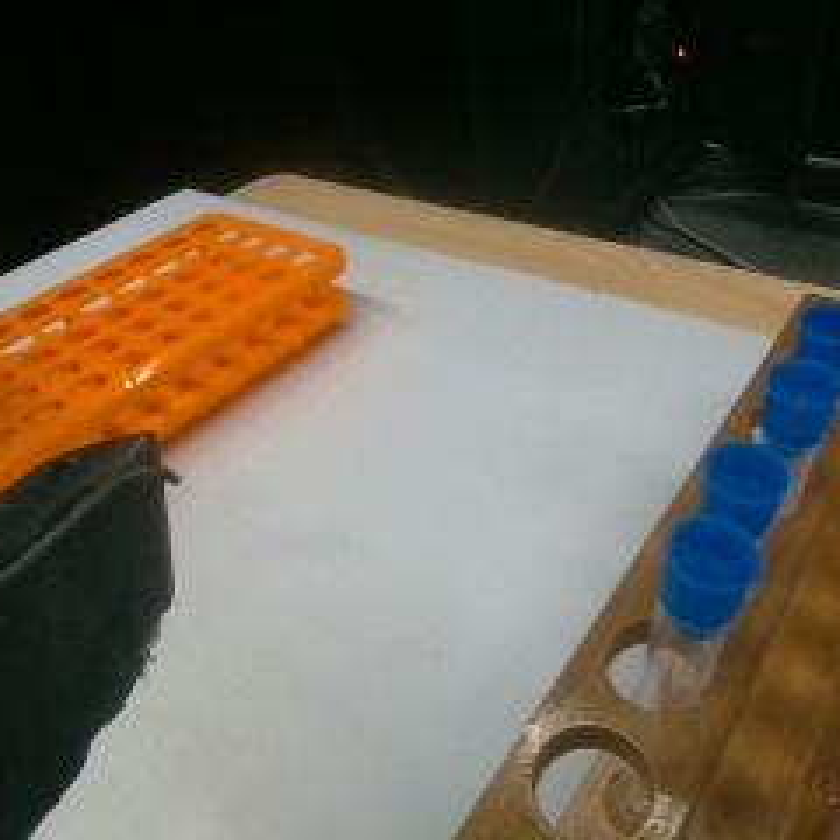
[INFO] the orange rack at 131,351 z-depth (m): 0.36
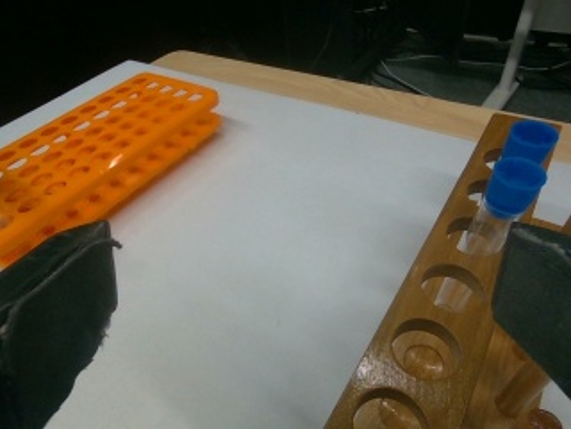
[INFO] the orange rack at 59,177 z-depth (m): 0.31
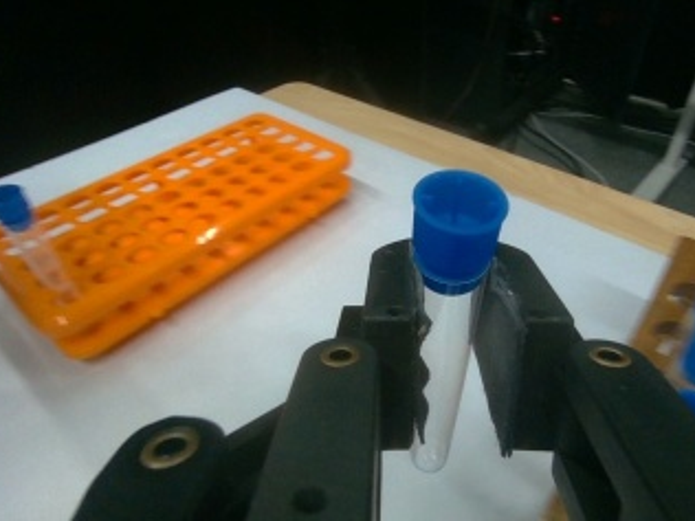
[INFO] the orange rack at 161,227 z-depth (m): 0.32
